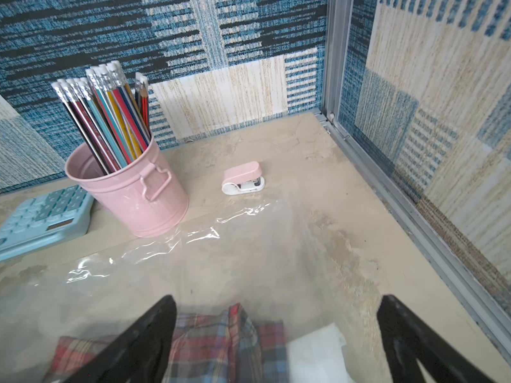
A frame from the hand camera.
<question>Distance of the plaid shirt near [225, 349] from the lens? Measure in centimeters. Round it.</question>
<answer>~19 cm.</answer>
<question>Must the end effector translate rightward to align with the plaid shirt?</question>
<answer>No.</answer>
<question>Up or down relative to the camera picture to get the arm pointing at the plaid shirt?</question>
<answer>Down.</answer>
